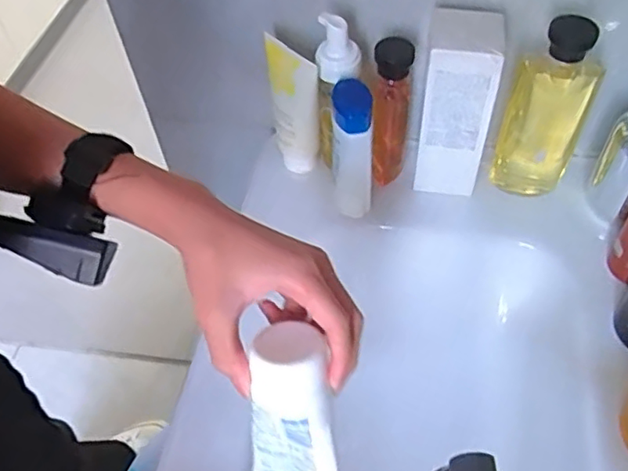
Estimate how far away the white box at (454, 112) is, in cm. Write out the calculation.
Edges: (470, 10), (451, 195)
Physical size: about 19.5 cm
Size in the image = sqrt((470 - 451)^2 + (195 - 10)^2) = 186 px
Focal length: about 600 px
Depth = focal length * physical size / size in the image = 600 * 19.5 / 186 = 62.9 cm
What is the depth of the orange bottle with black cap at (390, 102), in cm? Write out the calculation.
Edges: (395, 36), (387, 184)
Physical size: about 16.1 cm
Size in the image = sqrt((395 - 387)^2 + (184 - 36)^2) = 148 px
Depth = focal length * physical size / size in the image = 600 * 16.1 / 148 = 65.3 cm
